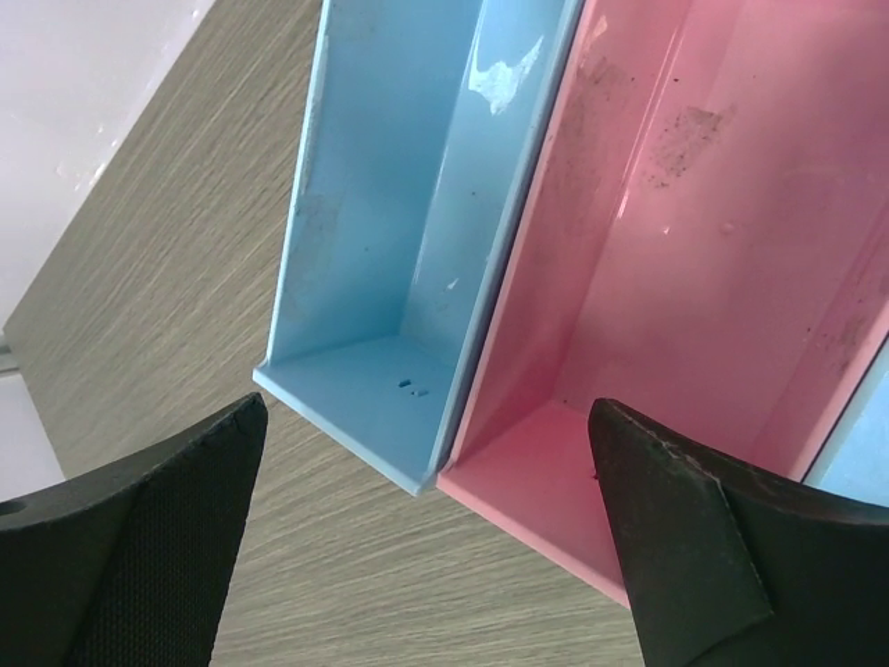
Input: What's the spacing between the jaw tips and the blue tray located at (434, 91)?
(A) 0.9 in (B) 1.9 in (C) 0.4 in (D) 4.2 in
Output: D
Input: gripper axis vs the pink tray located at (699, 271): inside 2 in?
(A) Yes (B) No
Output: B
Input: Robot, how far forward along the approach axis is the pink tray located at (699, 271) from your fingertips?
(A) 3.3 in (B) 1.6 in (C) 6.7 in (D) 0.8 in
Output: B
